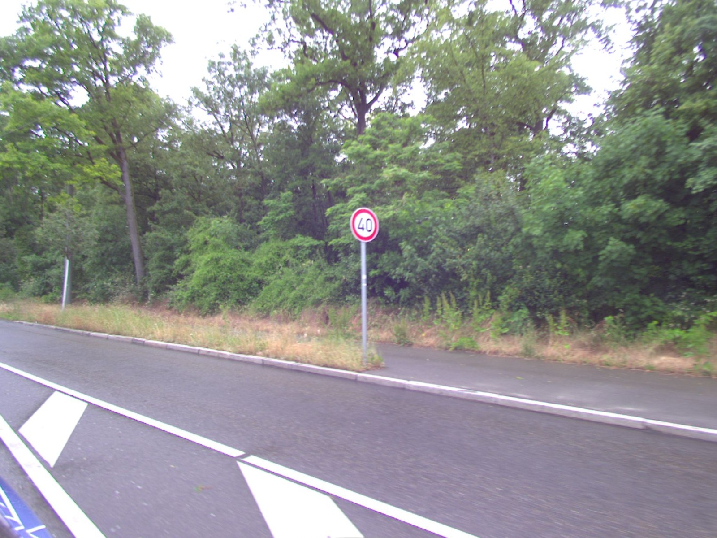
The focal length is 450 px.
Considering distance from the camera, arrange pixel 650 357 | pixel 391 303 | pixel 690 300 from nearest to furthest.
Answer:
pixel 650 357, pixel 690 300, pixel 391 303

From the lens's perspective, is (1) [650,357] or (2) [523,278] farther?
(2) [523,278]

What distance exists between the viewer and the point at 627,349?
30.5 ft

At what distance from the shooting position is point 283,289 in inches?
701

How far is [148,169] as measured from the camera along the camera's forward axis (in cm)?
3556

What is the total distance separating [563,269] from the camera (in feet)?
36.2

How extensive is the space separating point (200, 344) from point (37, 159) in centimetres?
1789

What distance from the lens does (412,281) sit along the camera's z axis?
13.5 meters

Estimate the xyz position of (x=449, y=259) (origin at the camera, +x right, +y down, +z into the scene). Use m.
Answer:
(2.51, -0.24, 12.40)

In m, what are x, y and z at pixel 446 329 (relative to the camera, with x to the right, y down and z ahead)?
(2.33, 1.57, 11.94)

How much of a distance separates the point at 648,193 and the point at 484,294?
4.72 meters

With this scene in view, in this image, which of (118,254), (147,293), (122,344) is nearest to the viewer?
(122,344)

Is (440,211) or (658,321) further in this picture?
(440,211)

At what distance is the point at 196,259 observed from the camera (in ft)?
69.7

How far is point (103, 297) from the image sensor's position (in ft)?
92.0

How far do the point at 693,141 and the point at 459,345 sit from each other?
6063 mm

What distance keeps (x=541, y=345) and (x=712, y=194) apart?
544 centimetres

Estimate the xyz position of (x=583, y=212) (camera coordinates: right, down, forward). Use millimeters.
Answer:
(5348, -1302, 10689)

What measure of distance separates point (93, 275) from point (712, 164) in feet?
117

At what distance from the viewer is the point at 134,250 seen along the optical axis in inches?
1076

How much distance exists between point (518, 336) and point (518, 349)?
85 centimetres

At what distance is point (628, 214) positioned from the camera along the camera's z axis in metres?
9.68

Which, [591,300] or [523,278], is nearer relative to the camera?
[523,278]
